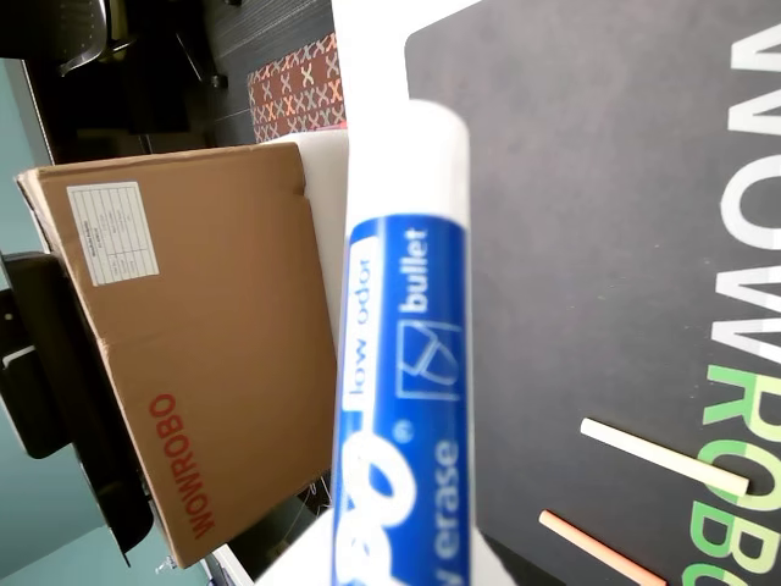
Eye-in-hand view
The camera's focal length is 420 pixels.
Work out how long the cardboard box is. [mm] 406 millimeters
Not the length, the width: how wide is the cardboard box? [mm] 220 millimeters
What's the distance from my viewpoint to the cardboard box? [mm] 411 millimeters
